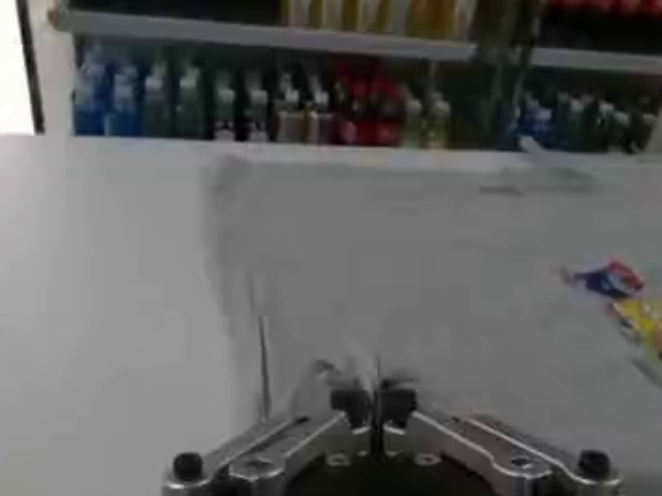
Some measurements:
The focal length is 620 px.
Between the spot at pixel <147, 220> and the spot at pixel <636, 138>, the object deeper in the scene is the spot at pixel <636, 138>.
Measured from the camera, the closer of the spot at pixel <179, 169> and the spot at pixel <410, 23> is the spot at pixel <179, 169>.
For the spot at pixel <521, 248> versus the spot at pixel <512, 56>, closer to the camera is the spot at pixel <521, 248>.
The scene depth at the spot at pixel <636, 49> is 1.44m.
The spot at pixel <410, 23> and the spot at pixel <512, 56> are 0.23m apart.
